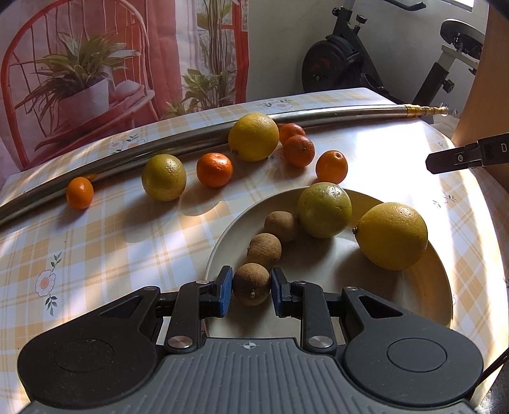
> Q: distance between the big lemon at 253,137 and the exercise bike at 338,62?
109.9cm
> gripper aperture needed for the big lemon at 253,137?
5.4cm
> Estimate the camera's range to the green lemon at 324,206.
17.9cm
